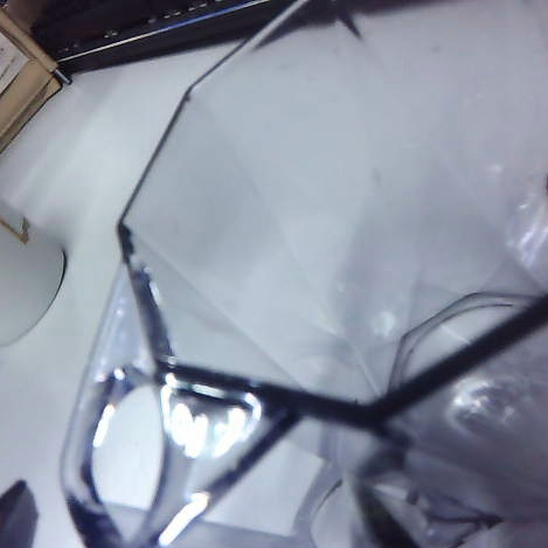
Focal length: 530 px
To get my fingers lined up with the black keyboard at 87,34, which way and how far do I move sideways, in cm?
11.2 cm to the left
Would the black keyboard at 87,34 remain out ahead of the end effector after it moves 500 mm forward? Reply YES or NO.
NO
